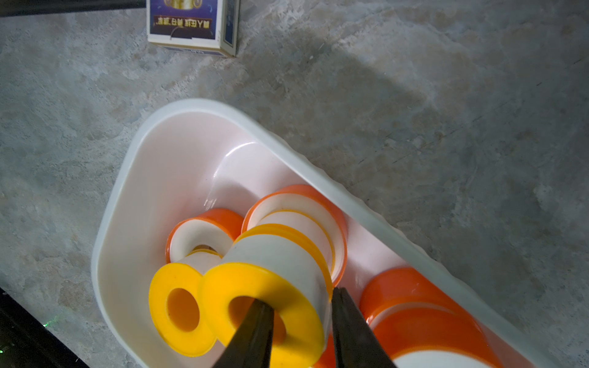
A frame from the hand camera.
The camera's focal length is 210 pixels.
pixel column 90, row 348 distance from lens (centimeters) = 26
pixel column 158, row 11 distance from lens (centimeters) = 14
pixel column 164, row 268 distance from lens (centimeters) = 14
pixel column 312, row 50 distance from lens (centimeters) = 13
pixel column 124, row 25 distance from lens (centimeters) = 17
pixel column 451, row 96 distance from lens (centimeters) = 12
